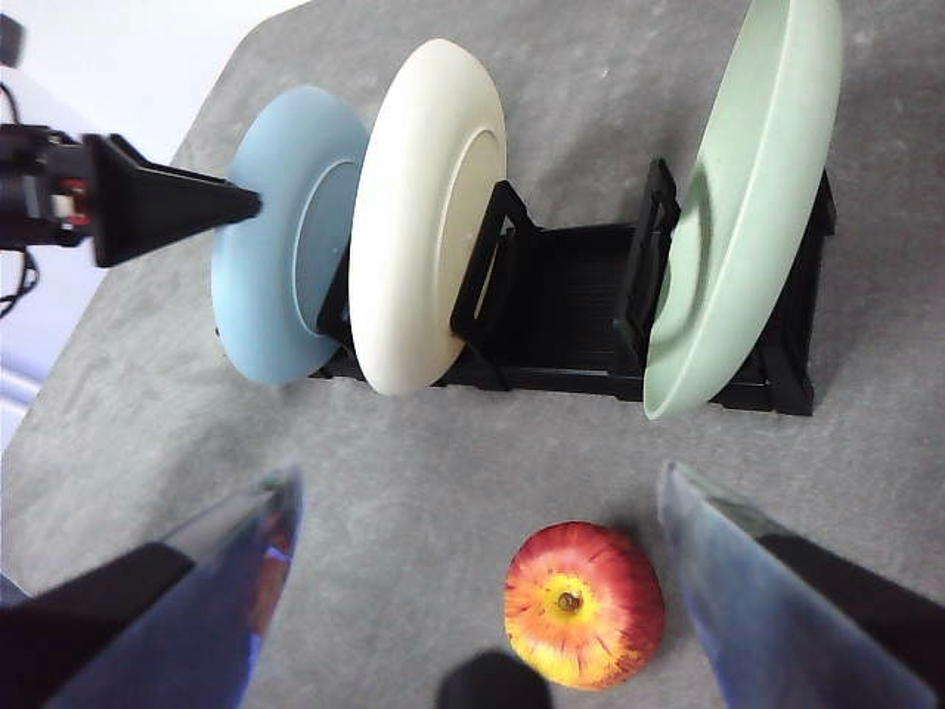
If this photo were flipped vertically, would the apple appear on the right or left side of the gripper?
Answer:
right
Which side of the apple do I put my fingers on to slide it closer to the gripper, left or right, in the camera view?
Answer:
right
